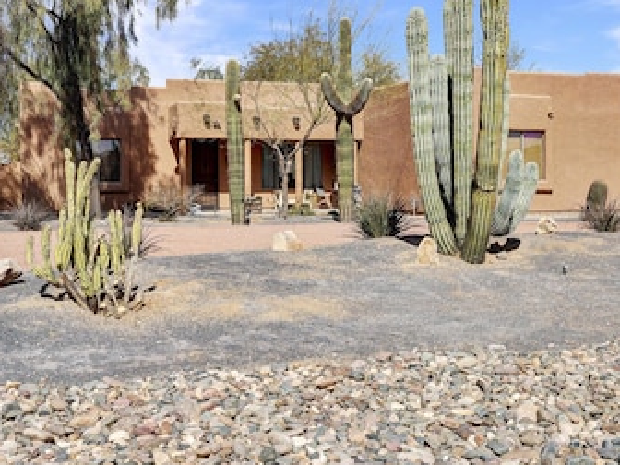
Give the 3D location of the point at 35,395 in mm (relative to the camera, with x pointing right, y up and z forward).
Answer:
(-1973, -1176, 6580)

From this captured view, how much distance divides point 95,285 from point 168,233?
437 inches

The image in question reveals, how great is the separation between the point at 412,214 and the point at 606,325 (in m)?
16.9

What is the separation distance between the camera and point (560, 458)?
5.24 meters

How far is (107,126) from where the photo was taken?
31731mm

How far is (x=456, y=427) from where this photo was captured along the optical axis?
5773 mm

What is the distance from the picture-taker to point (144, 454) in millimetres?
5322

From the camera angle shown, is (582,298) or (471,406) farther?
(582,298)

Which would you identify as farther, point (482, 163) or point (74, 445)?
point (482, 163)

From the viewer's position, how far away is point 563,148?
30.0 m

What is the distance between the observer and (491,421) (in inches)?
234

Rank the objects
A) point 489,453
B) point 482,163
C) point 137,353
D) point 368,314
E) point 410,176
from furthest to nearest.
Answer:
point 410,176 → point 482,163 → point 368,314 → point 137,353 → point 489,453

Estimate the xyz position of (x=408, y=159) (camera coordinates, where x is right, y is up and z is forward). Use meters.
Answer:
(3.26, 2.40, 29.37)

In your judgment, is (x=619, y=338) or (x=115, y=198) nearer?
(x=619, y=338)

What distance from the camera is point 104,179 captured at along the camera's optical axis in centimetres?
3228

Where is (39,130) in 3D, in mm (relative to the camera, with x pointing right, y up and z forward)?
(-9593, 3649, 32109)

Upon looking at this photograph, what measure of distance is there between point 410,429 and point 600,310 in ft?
17.2

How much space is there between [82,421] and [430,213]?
8.07m

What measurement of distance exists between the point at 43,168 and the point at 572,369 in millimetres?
27527

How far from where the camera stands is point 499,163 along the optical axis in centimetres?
1239

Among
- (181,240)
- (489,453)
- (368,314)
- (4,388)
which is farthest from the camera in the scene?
(181,240)

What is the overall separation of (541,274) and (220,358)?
611 centimetres

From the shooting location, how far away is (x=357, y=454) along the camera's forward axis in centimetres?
529
